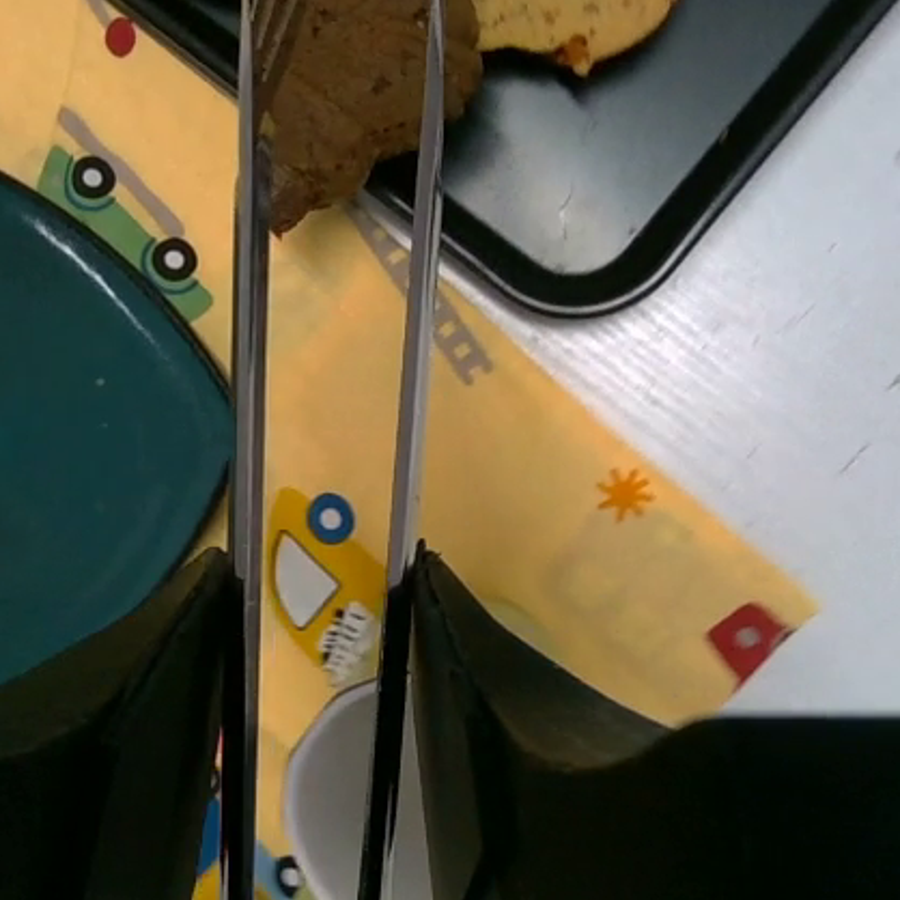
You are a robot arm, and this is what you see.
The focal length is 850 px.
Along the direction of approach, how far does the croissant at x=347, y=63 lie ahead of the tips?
Roughly 17 centimeters.
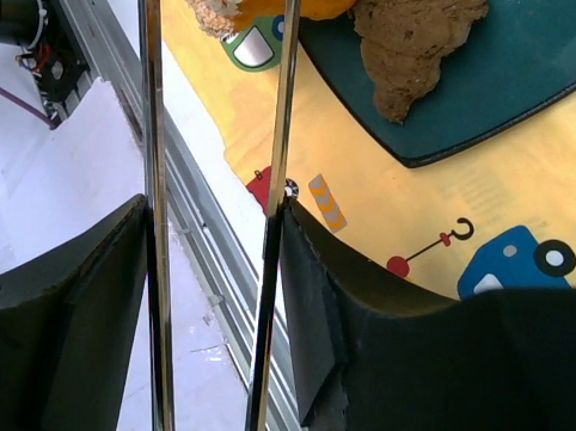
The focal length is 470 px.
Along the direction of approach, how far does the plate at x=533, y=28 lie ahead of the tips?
Roughly 11 centimeters.
